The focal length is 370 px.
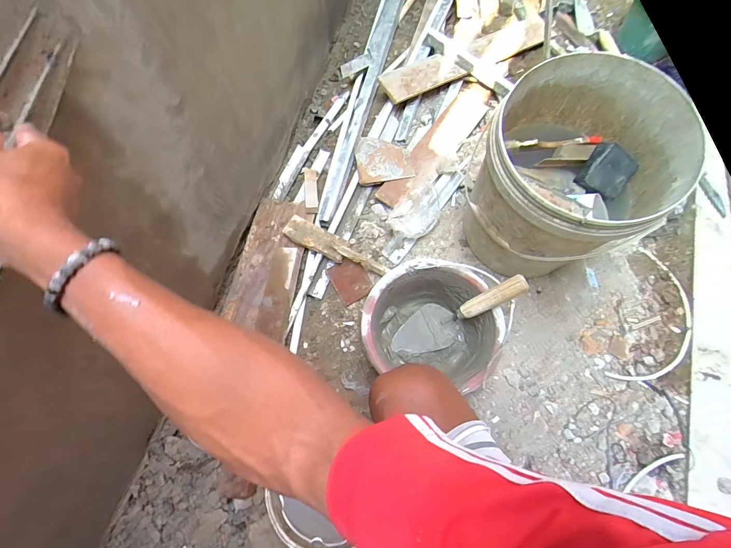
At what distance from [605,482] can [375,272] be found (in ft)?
2.02

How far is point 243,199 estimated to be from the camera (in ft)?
2.61

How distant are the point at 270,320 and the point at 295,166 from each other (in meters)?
0.41

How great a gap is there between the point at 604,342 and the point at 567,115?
48.5 centimetres

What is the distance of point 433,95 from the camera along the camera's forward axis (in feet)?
3.36

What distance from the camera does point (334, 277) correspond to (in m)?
0.84

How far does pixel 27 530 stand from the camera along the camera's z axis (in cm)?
46.2

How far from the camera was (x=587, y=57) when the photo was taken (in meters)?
0.59

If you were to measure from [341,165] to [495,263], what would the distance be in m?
0.43

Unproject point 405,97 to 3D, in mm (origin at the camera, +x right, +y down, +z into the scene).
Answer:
(100, -448, 929)

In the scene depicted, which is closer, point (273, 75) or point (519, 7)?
point (273, 75)

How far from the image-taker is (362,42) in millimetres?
1095

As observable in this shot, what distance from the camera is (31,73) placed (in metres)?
0.33

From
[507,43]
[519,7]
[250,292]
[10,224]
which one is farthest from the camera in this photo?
[519,7]

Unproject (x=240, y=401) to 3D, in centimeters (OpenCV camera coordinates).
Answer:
(-8.5, 8.7, 25.0)

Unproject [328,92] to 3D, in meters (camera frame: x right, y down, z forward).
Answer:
(-0.103, -0.514, 1.038)

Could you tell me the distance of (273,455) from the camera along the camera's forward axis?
9.90 inches

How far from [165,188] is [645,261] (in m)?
1.02

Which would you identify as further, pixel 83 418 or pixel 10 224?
pixel 83 418

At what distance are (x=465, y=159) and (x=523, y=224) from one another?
387mm

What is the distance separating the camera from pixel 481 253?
2.734ft

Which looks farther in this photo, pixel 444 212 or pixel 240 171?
pixel 444 212

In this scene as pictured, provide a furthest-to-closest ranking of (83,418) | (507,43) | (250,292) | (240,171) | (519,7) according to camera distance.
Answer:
(519,7)
(507,43)
(250,292)
(240,171)
(83,418)
